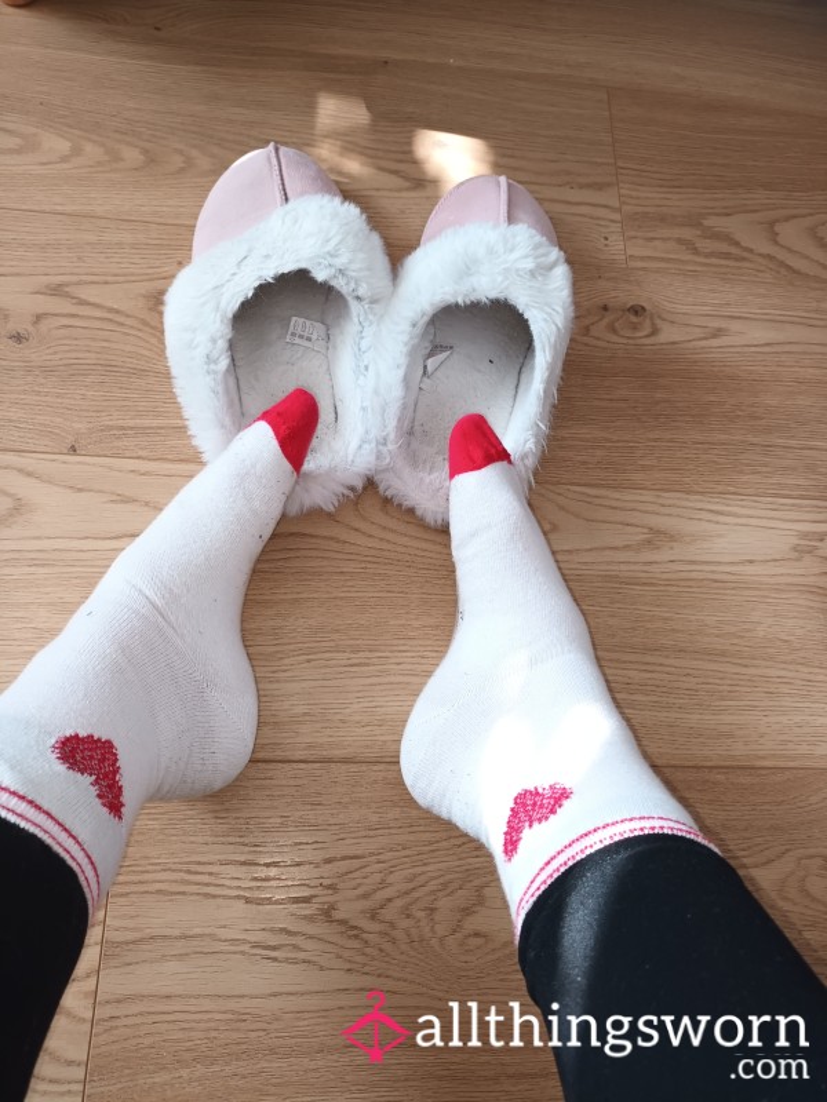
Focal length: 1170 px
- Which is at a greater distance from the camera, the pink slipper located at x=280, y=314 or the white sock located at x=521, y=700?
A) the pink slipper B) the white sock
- A
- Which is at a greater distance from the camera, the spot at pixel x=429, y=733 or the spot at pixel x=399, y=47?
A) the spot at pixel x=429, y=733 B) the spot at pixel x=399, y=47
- B
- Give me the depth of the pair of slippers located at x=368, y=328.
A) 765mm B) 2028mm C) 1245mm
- A
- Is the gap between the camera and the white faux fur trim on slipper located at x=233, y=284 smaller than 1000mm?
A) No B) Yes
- B
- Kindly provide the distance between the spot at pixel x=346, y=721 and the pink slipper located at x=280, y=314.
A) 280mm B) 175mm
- A
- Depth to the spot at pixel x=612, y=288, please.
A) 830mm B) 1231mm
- A
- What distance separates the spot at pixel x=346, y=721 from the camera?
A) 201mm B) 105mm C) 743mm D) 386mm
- C
